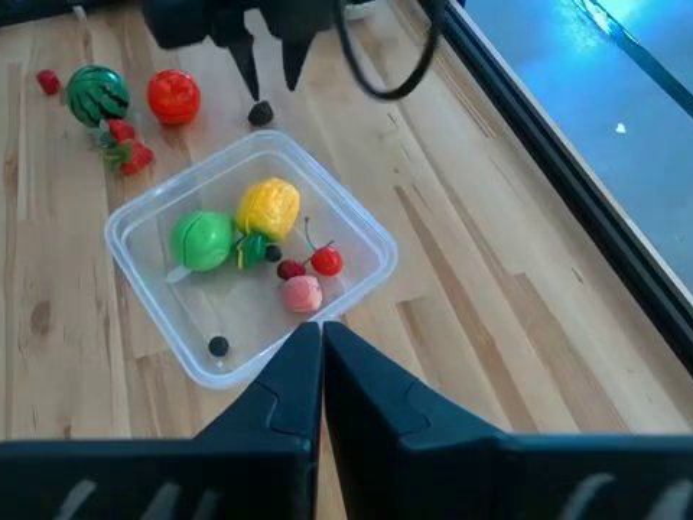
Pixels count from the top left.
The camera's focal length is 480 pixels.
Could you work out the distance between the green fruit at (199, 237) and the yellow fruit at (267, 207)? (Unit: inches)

About 2.4 inches apart.

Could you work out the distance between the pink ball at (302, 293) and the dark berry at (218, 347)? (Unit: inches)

About 3.0 inches apart.

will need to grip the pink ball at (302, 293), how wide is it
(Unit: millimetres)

Just about 31 millimetres.

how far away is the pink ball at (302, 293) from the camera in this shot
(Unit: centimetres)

37.4 centimetres or so.

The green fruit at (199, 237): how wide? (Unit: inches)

Something like 2.1 inches.

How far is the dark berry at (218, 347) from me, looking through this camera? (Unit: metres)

I'd say 0.366 metres.

